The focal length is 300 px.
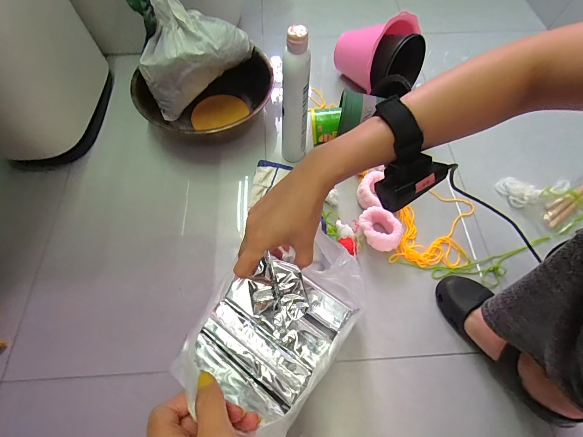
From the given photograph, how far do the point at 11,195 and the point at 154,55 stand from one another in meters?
0.417

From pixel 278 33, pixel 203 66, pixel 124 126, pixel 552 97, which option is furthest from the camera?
pixel 278 33

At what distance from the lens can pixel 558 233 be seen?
0.556 metres

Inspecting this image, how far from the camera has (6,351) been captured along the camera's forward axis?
461 mm

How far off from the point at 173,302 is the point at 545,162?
2.533ft

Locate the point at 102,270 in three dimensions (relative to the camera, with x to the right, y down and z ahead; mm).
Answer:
(-322, 89, 510)

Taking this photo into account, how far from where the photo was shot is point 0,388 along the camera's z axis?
444 mm

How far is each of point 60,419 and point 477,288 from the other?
25.87 inches

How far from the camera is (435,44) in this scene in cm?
87.0

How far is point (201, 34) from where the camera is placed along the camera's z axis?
556mm

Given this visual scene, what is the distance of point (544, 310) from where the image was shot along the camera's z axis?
0.315 metres

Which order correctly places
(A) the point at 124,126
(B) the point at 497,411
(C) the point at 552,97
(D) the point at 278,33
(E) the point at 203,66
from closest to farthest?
(C) the point at 552,97 → (B) the point at 497,411 → (E) the point at 203,66 → (A) the point at 124,126 → (D) the point at 278,33

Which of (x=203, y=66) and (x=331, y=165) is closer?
(x=331, y=165)

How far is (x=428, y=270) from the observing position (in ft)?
1.741

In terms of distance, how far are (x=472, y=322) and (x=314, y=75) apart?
29.12 inches

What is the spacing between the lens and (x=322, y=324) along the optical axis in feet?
1.489

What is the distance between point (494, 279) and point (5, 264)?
870 millimetres

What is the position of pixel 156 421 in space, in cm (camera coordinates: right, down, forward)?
(-8.9, 13.4, 19.7)

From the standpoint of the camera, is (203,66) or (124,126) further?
(124,126)

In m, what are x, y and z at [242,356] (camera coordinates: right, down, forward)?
(-0.063, 0.179, 0.388)

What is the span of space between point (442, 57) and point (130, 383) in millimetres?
1143

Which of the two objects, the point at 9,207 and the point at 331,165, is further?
the point at 9,207

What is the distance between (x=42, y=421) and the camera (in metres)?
0.428
